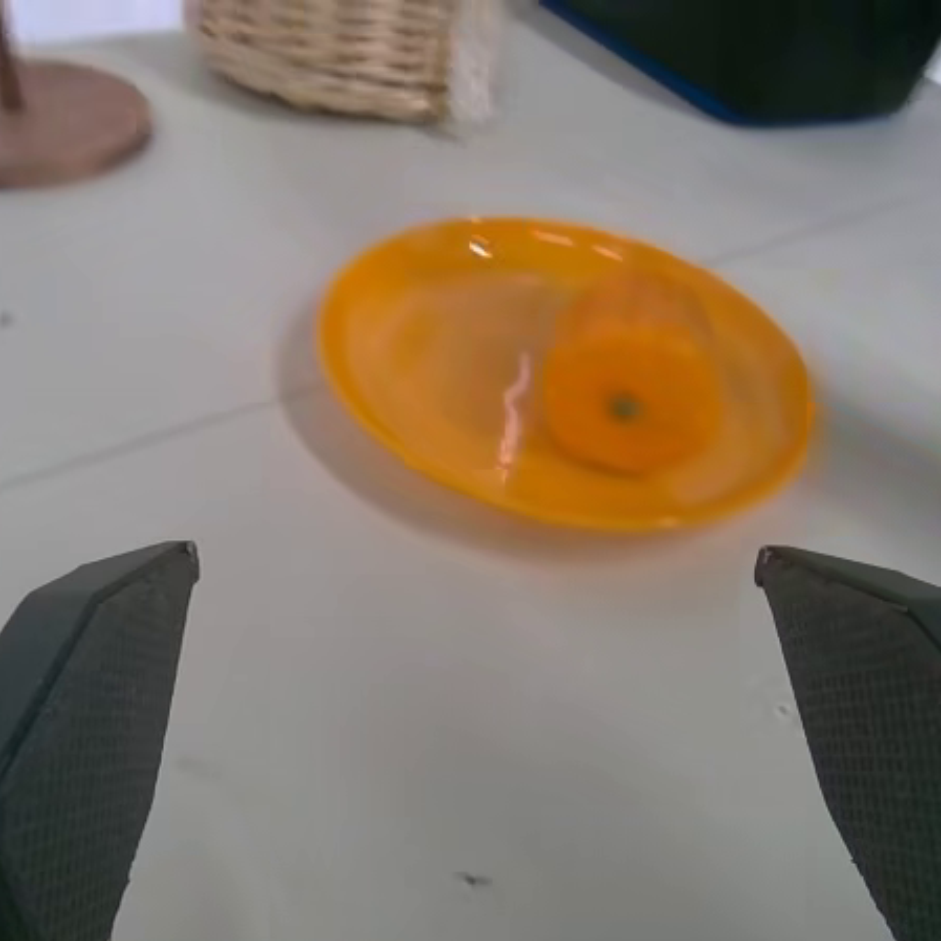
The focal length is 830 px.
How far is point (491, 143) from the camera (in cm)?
49.3
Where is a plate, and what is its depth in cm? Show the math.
Location: (426, 420)
Opposite edges: (314, 328), (811, 421)
Apparent size = sqrt((811 - 314)**2 + (421 - 328)**2) = 506 px
True size ~ 18.7 cm
Depth = focal length * true size / apparent size = 830 * 18.7 / 506 = 30.7 cm
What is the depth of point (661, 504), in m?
0.282
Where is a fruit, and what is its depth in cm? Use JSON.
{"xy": [629, 399], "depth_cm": 27.6}
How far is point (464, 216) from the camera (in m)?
0.428
